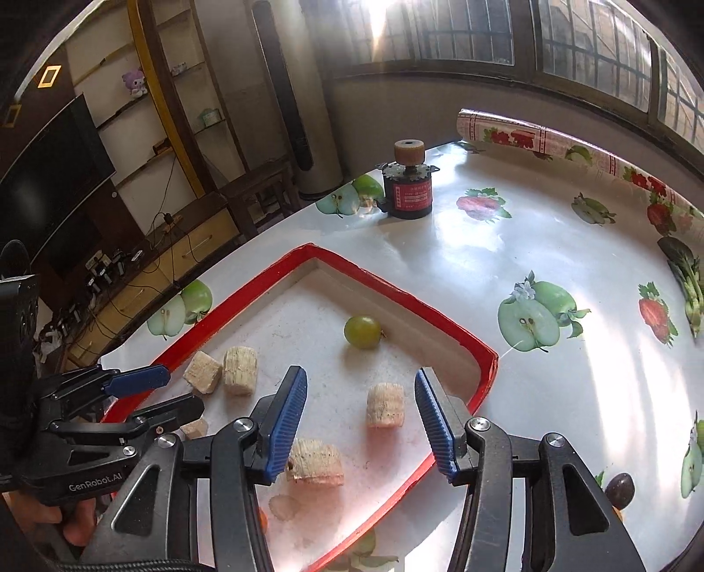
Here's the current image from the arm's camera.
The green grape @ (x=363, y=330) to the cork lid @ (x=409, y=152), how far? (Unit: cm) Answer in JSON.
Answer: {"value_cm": 19.4}
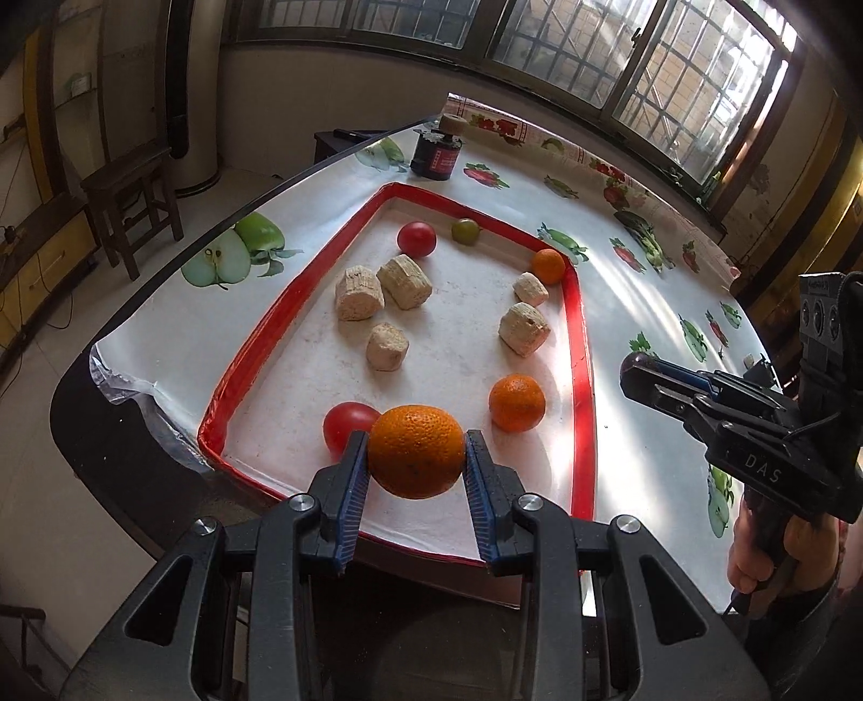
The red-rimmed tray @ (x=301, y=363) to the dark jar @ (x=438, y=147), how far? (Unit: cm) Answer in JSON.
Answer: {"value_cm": 33.5}
